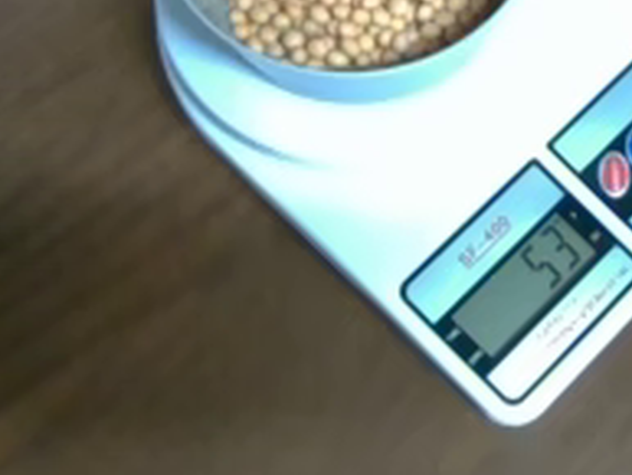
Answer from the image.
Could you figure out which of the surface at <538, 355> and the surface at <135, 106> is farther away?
surface at <135, 106>

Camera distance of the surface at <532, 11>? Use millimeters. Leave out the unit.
378

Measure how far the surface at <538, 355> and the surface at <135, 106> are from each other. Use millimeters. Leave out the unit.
177

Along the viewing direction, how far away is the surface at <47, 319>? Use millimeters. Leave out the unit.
389

